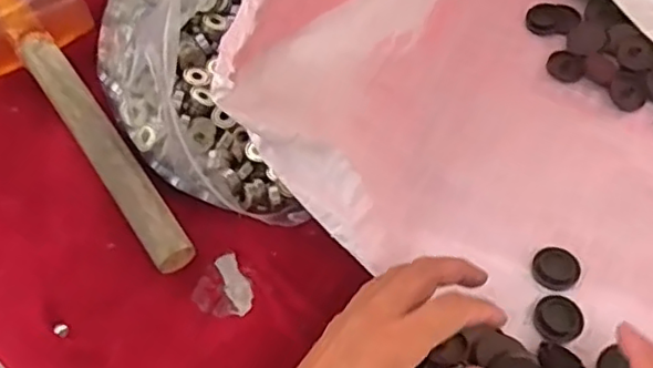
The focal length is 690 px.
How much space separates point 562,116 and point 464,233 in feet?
0.514

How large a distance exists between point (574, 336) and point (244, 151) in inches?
10.65

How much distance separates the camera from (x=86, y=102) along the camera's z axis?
533 mm

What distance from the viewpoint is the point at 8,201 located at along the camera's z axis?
1.709 ft

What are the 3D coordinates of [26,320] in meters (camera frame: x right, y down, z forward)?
(-0.208, 0.094, 0.479)

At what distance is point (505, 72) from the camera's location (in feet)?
2.006

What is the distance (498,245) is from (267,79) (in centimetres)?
20.7

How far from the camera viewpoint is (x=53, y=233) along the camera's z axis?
0.511m

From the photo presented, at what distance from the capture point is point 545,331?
0.470 meters

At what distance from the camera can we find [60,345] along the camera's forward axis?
1.519 feet

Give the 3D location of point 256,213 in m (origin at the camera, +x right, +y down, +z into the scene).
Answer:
(-0.052, 0.022, 0.513)

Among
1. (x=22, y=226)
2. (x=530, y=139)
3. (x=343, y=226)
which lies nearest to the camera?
(x=343, y=226)

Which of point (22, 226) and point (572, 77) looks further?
point (572, 77)

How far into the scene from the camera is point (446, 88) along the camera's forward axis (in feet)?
1.947

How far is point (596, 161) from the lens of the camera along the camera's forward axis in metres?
0.559

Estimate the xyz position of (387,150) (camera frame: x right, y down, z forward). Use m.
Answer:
(0.047, -0.026, 0.534)

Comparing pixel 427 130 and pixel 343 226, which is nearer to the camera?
pixel 343 226

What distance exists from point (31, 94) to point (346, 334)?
1.142ft

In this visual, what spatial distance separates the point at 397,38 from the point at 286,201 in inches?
6.50

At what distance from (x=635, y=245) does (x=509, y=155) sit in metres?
0.115

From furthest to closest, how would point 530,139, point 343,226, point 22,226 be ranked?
point 530,139
point 22,226
point 343,226

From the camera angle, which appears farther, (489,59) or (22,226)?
(489,59)

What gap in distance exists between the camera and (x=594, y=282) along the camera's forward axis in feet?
1.625
